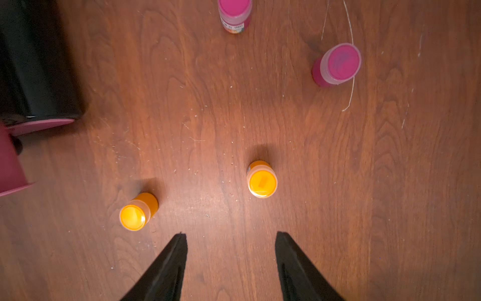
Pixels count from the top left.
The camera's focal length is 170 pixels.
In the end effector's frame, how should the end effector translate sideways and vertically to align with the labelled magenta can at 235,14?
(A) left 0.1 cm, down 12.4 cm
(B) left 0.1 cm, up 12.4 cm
B
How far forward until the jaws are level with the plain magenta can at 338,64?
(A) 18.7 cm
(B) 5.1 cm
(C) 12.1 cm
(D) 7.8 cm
C
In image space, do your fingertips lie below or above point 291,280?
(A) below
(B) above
B
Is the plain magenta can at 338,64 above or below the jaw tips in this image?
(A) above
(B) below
A
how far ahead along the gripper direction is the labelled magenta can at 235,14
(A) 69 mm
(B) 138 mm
B
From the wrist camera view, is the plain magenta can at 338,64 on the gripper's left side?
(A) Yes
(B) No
B
